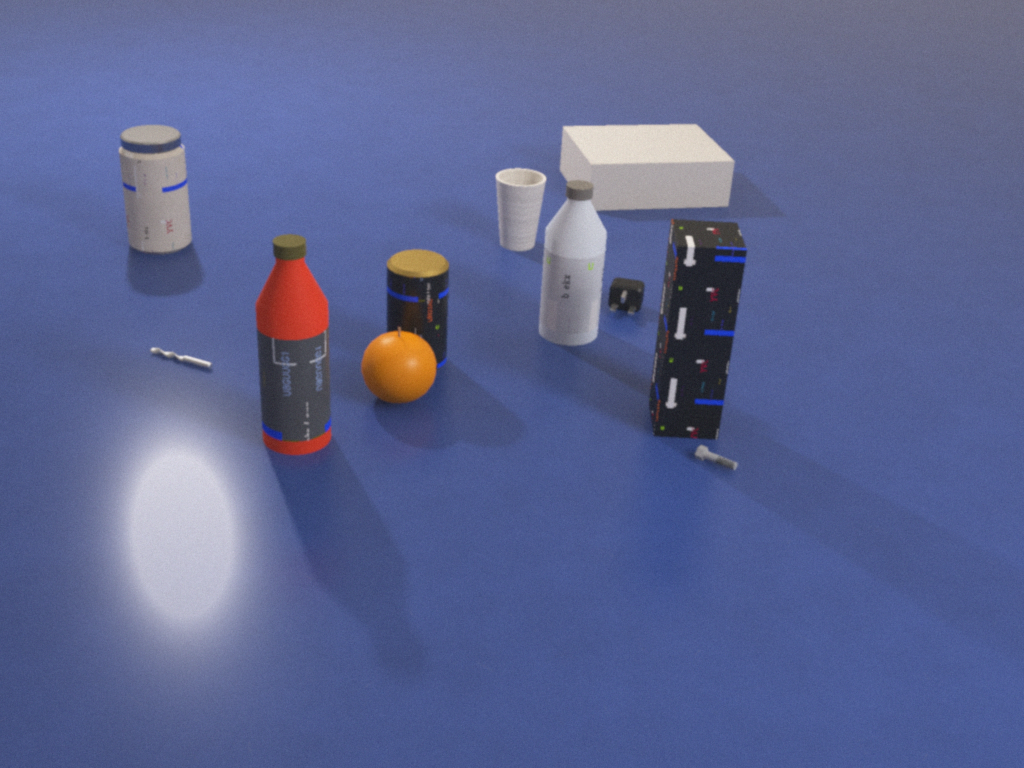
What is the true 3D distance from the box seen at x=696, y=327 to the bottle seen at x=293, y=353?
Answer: 385 mm
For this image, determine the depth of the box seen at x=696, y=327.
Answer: 1210 mm
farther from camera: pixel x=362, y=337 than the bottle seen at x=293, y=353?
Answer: yes
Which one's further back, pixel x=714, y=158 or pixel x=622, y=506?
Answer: pixel x=714, y=158
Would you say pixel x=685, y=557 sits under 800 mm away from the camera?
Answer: no
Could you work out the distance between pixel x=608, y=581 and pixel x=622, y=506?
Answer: 114 mm
